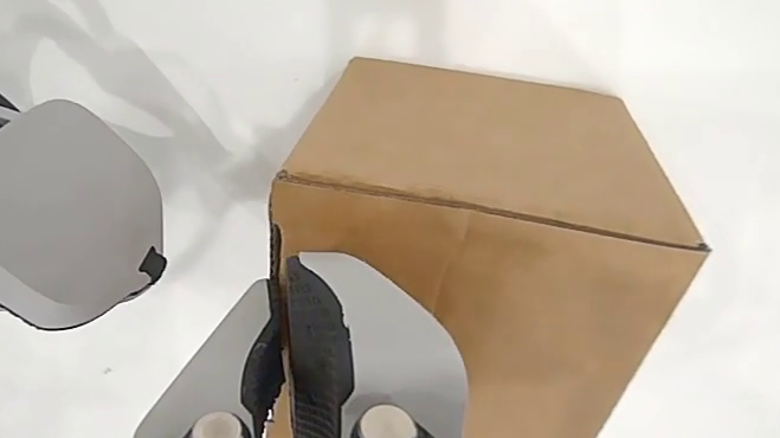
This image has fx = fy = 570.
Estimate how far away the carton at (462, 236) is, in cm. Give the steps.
Physical size ~ 9.1 cm
Edge pixels: (302, 137), (647, 351)
Size in the image = sqrt((647 - 302)**2 + (351 - 137)**2) = 406 px
Depth = focal length * physical size / size in the image = 570 * 9.1 / 406 = 12.8 cm
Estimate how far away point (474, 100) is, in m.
0.153
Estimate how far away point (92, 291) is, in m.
0.135
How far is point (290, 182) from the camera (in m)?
0.119
